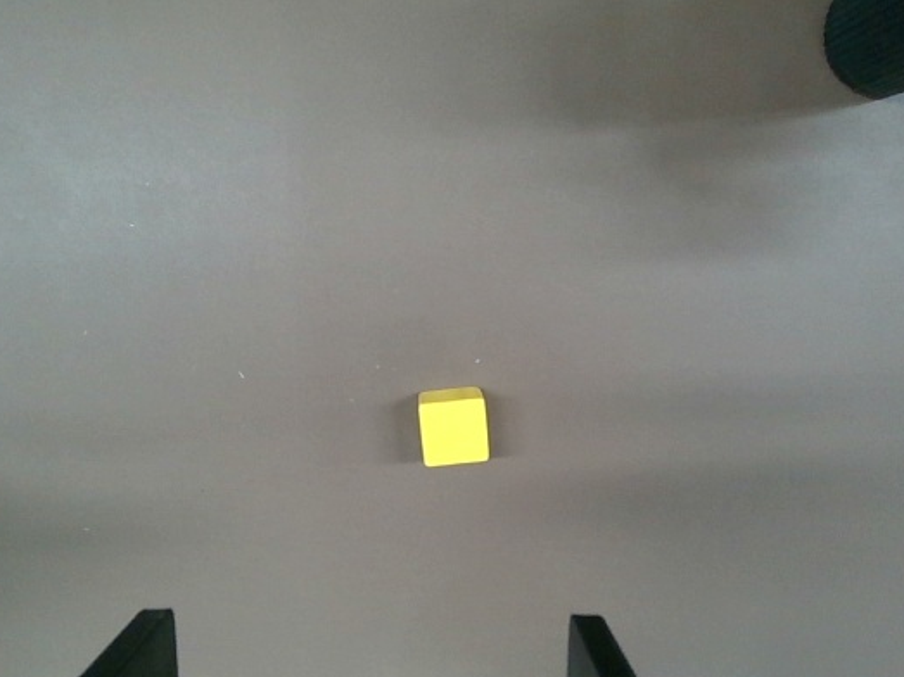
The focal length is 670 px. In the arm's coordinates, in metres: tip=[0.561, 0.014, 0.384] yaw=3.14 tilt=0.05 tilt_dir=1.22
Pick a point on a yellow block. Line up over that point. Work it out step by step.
Yellow block: pixel (453, 429)
Going straight down, the gripper lands at: (412, 383)
Offset right in the image: about 0.032 m
Offset up in the image: about -0.027 m
Image right, in the arm's axes = (cos(yaw), sin(yaw)) = (cos(3.14), sin(3.14)) = (-1.000, 0.002)
Image up, in the arm's axes = (-sin(yaw), cos(yaw)) = (-0.002, -1.000)
Move = offset right * image right + offset up * image up = 0.032 * (-1.000, 0.002) + (-0.027) * (-0.002, -1.000) = (-0.032, 0.027) m
New position = tip + move = (0.561, 0.014) + (-0.032, 0.027) = (0.529, 0.041) m
Distance to move = sqrt((-0.032)^2 + 0.027^2) = 0.042 m
Lined up before the move (within 0.02 m)? 0.042 >= 0.02, so no
